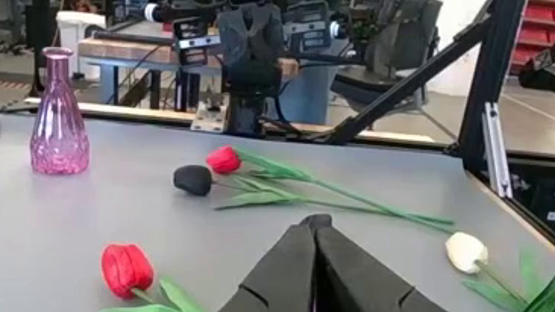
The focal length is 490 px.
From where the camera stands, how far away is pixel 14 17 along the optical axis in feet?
16.725

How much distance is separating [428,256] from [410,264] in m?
0.029

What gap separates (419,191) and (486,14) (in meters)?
0.287

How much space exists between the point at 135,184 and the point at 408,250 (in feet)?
1.039

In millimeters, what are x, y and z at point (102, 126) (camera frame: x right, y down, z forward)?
(-268, -45, 748)

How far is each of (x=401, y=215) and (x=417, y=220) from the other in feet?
0.063

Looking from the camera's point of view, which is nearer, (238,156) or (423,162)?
(238,156)

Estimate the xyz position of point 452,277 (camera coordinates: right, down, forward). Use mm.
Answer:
(164, 115, 459)

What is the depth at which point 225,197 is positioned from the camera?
0.572m

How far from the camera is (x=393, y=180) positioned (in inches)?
26.59

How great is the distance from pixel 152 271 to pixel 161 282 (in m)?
0.013

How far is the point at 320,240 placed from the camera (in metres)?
0.095

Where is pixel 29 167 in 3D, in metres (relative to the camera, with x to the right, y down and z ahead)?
(-0.301, 0.014, 0.590)

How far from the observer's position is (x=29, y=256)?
1.361ft

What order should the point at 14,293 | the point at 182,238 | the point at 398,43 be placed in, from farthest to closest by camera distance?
the point at 398,43 > the point at 182,238 > the point at 14,293

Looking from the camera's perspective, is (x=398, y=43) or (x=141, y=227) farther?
(x=398, y=43)

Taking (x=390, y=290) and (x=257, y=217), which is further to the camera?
(x=257, y=217)

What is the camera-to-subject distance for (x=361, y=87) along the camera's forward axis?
2.790m

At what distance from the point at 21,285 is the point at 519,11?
0.711 metres

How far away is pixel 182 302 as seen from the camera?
0.370 metres

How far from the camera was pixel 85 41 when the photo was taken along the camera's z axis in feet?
5.549

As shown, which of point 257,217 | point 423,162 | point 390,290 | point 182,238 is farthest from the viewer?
point 423,162

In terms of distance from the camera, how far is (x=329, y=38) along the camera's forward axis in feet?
1.966
